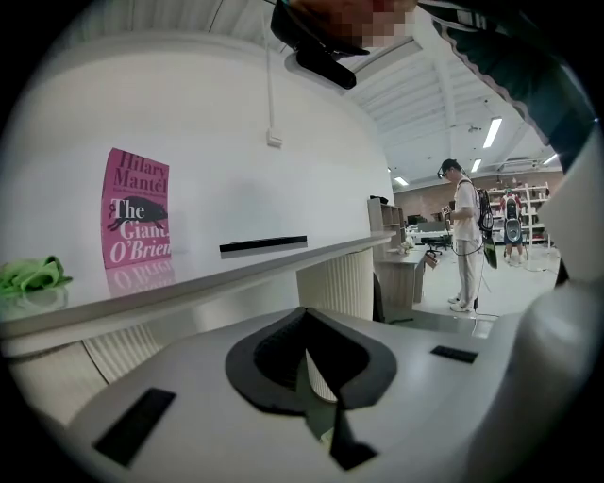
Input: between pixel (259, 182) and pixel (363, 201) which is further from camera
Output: pixel (363, 201)
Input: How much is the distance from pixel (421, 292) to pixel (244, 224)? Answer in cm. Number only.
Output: 188.1
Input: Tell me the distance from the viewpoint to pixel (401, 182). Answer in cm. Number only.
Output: 405.1
